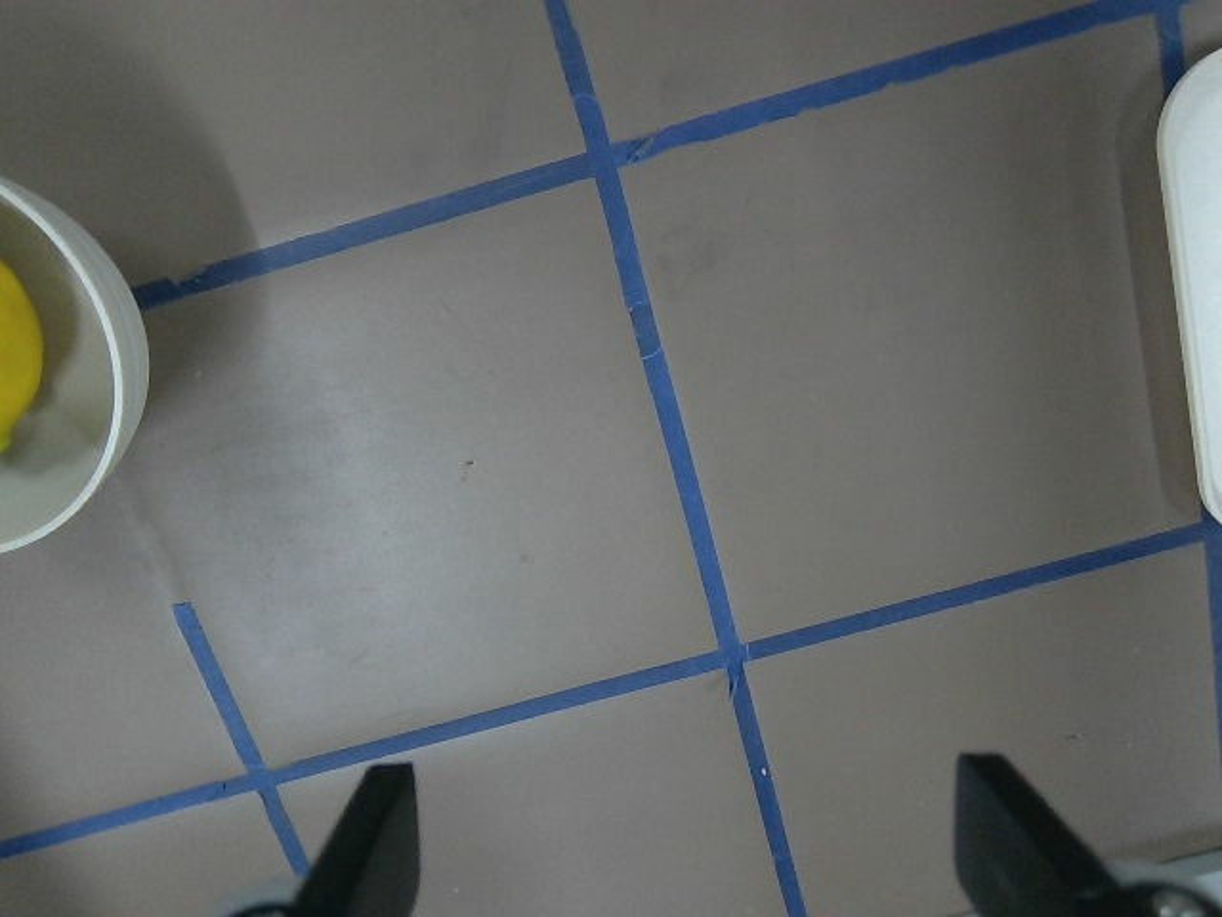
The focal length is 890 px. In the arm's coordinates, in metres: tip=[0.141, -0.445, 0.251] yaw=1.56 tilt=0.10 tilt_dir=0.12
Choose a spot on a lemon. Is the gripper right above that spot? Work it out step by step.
Lemon: pixel (20, 319)
Going straight down, the gripper lands at: (634, 472)
Gap right in the image ≈ -0.248 m
Gap up in the image ≈ 0.076 m
Image right, in the arm's axes = (cos(yaw), sin(yaw)) = (cos(1.56), sin(1.56)) = (0.011, 1.000)
Image up, in the arm's axes = (-sin(yaw), cos(yaw)) = (-1.000, 0.011)
Move = gap right × image right + gap up × image up = -0.248 × (0.011, 1.000) + 0.076 × (-1.000, 0.011) = (-0.079, -0.247) m
Goal = tip + move = (0.141, -0.445) + (-0.079, -0.247) = (0.062, -0.692) m
Length of the move = √((-0.079)² + (-0.247)²) = 0.259 m
Lined up (within 0.02 m)? 0.259 ≥ 0.02, so no
